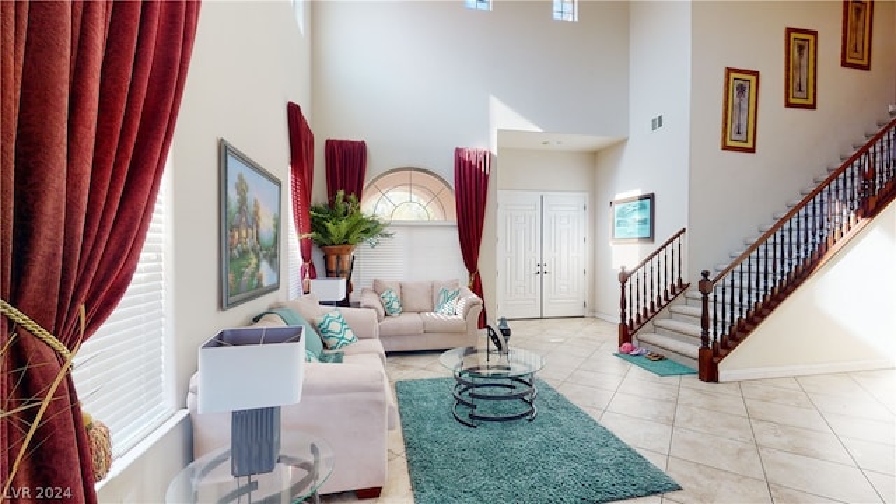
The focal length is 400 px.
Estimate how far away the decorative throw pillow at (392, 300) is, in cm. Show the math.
Endpoints: (386, 289), (397, 316)
Actual size: about 34.6 cm
Apparent size = sqrt((397 - 386)^2 + (316 - 289)^2) = 29 px
Depth = focal length * actual size / apparent size = 400 * 34.6 / 29 = 477.2 cm
